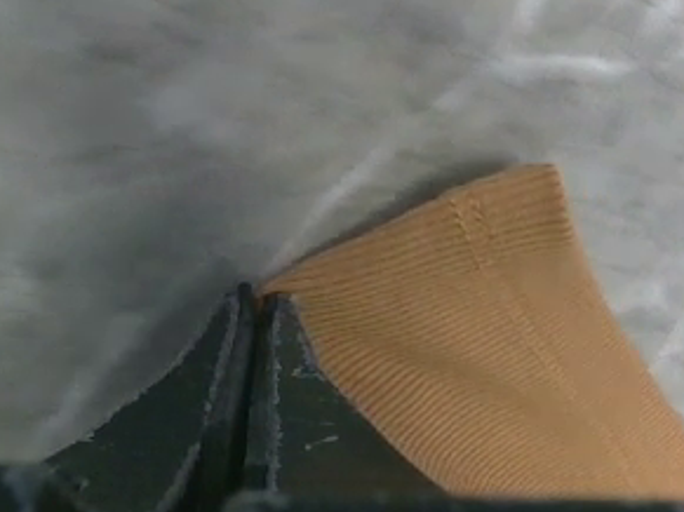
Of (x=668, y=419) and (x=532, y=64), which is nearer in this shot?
(x=532, y=64)

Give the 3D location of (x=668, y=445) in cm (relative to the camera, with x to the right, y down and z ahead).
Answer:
(6.9, 4.0, 20.0)

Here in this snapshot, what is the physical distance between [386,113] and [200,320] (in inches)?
1.79

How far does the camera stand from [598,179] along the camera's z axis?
17.3 centimetres

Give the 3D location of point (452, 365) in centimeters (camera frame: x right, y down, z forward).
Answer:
(2.0, 1.9, 16.8)

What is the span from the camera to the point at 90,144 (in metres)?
0.13

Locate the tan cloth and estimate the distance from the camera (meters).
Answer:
(490, 339), 0.169 meters

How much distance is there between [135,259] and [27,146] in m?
0.03

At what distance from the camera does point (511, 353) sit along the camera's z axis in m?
0.17

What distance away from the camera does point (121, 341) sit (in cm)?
14.6

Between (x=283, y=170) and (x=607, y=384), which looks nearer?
(x=283, y=170)

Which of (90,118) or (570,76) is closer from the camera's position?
(90,118)

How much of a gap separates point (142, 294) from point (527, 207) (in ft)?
0.22

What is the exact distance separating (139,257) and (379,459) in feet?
0.23

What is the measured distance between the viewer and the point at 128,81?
131 millimetres

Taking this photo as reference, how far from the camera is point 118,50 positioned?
12.8cm

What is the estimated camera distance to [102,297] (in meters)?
0.14

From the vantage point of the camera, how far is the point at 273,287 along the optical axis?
15.2 centimetres
